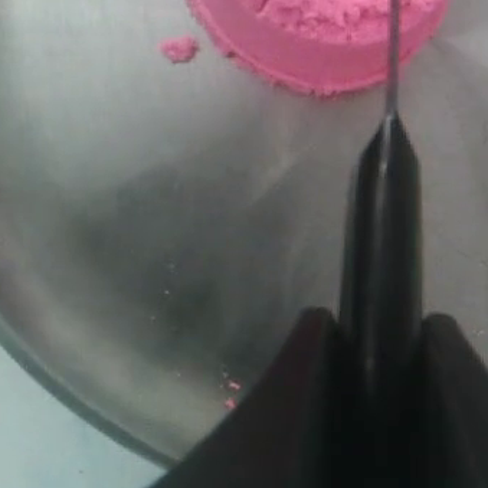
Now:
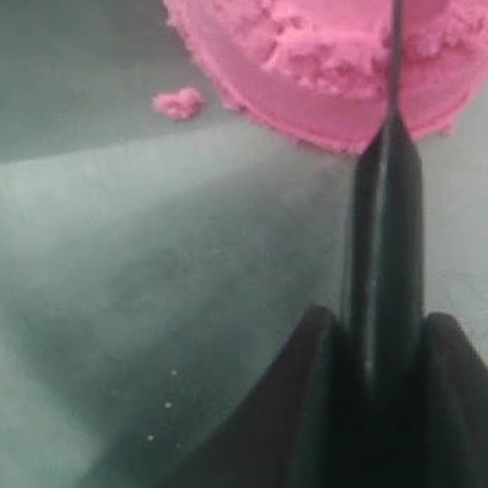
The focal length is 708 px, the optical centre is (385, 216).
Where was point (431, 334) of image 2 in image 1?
on the gripper
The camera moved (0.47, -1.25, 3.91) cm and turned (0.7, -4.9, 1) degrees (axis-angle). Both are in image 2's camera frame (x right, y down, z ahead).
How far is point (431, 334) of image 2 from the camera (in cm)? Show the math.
In image 1: it moves with the camera, so can't triangulate
Estimated depth: about 11.3 cm
